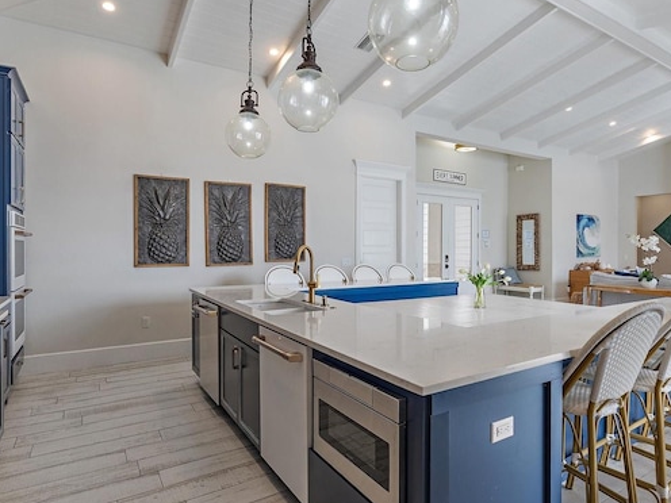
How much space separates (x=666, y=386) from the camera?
1.89 m

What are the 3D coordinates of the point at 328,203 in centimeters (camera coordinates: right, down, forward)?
(-9, -66, 592)

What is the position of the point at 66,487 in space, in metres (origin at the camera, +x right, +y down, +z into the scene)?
(-1.39, 1.23, 2.28)

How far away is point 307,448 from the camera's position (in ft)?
5.86

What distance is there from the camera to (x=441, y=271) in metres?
8.04

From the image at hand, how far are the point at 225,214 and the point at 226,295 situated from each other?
7.30ft

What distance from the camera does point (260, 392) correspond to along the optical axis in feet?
7.44

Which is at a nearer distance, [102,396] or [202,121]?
[102,396]

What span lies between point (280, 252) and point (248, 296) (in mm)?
2496

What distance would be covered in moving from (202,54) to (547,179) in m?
6.74

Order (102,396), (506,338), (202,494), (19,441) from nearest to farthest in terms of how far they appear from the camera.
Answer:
(506,338) < (202,494) < (19,441) < (102,396)

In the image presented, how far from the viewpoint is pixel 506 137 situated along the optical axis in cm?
755

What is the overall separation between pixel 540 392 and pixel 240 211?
4.38 meters

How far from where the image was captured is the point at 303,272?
569cm

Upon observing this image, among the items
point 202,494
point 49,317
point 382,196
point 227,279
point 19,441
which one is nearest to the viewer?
point 202,494

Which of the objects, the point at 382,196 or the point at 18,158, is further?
the point at 382,196

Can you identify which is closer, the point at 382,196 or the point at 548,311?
the point at 548,311

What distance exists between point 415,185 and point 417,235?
888 millimetres

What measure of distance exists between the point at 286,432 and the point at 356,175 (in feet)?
15.2

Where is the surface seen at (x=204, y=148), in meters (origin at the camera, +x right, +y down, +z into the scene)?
(-1.52, -1.21, 5.12)

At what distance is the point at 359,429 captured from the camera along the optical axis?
148 cm

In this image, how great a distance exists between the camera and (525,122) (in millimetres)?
7077

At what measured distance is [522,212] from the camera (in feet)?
28.6
